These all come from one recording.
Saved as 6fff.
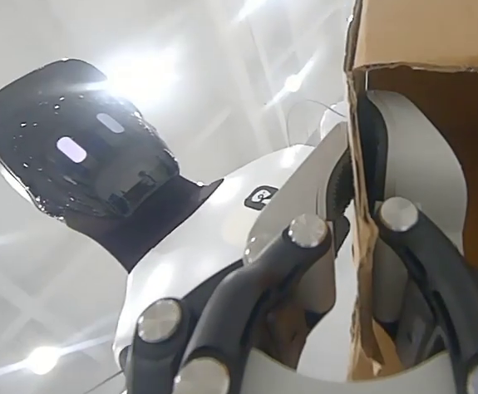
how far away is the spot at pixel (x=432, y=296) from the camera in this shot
Somewhere near 7.0 cm.

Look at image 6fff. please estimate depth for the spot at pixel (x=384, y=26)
Roughly 9.4 cm from the viewpoint.

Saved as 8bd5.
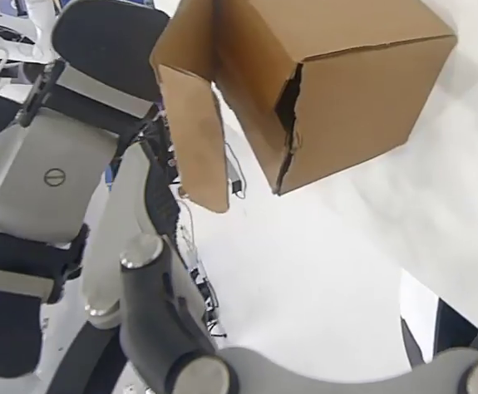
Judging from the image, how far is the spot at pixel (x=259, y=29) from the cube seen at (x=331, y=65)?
About 3.1 cm.

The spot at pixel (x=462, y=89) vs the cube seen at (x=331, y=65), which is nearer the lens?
It's the cube seen at (x=331, y=65).

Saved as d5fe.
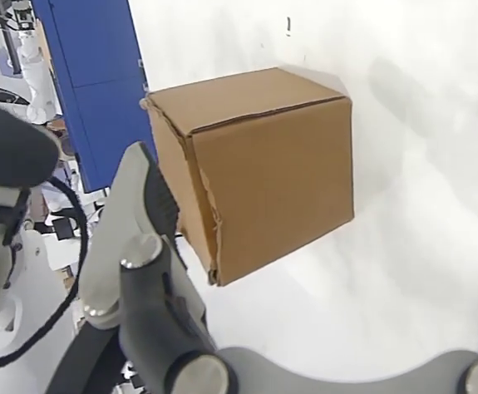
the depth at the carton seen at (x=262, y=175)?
I'd estimate 18.9 cm.

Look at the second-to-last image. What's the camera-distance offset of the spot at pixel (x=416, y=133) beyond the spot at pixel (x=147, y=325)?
The spot at pixel (x=416, y=133) is 12.1 cm farther back.

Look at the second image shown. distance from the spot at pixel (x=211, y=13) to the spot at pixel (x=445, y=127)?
Straight line: 12.5 cm.

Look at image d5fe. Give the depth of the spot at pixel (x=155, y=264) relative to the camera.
9.3 cm or so.

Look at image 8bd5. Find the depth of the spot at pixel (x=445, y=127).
About 18.1 cm from the camera.

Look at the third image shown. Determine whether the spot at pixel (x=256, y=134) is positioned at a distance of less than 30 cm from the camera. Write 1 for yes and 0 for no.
1

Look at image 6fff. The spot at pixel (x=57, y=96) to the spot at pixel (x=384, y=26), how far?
Straight line: 50.0 cm.

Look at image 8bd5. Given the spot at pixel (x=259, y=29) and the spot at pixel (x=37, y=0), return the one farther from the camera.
Looks like the spot at pixel (x=37, y=0).

